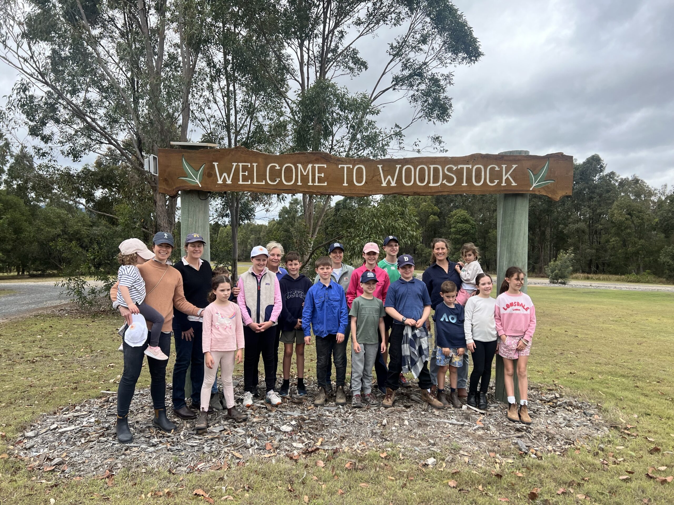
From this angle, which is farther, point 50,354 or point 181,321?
point 50,354

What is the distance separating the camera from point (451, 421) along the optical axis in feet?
14.1

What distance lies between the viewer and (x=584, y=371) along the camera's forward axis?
23.0ft

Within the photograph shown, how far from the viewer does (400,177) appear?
16.2 feet

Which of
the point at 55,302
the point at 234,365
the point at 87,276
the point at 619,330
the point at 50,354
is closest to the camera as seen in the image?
the point at 234,365

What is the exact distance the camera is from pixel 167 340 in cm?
416

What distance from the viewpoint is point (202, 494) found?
3080 mm

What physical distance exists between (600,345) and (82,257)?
51.9 ft

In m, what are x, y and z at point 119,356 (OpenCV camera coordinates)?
(-4.45, 2.13, 8.03)

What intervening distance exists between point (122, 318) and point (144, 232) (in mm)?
3382

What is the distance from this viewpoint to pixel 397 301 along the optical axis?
187 inches

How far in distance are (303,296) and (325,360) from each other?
85cm

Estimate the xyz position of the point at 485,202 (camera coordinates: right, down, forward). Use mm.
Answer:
(20699, -6948, 54656)

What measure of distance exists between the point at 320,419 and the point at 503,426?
78.4 inches

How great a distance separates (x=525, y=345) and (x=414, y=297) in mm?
1313

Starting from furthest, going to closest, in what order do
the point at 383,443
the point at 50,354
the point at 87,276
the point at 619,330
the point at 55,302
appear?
the point at 55,302 → the point at 87,276 → the point at 619,330 → the point at 50,354 → the point at 383,443

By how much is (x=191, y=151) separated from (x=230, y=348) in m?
2.43

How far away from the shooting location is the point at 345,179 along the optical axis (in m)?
4.96

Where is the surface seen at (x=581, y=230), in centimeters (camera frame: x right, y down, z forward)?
(2941, -265, 4722)

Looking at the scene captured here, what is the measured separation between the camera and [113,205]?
20.8m

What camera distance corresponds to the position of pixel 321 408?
4.63 meters

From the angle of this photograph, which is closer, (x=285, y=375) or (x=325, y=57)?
(x=285, y=375)
